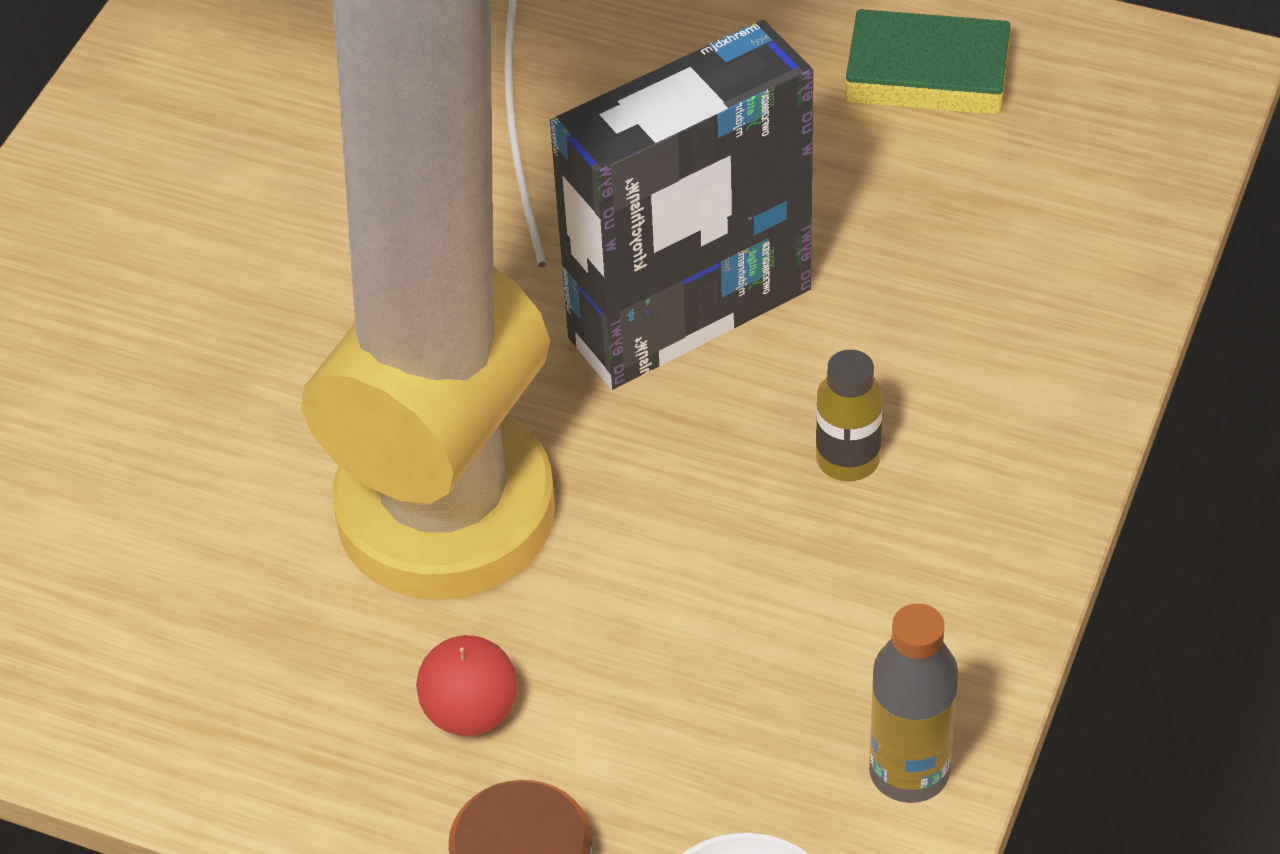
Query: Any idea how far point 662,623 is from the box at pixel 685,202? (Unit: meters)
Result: 0.27 meters or so.
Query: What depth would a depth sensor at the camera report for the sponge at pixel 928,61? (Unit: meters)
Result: 2.18 meters, roughly.
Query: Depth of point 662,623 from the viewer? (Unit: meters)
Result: It's roughly 1.90 meters from the lens.
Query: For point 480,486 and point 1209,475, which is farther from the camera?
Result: point 1209,475
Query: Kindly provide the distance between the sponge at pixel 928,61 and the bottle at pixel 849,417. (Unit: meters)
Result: Estimated: 0.38 meters.
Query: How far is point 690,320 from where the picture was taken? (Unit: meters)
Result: Close to 2.02 meters.
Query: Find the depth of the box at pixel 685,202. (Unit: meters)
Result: That's 1.93 meters.
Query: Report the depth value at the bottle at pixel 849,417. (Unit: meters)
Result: 1.91 meters or so.
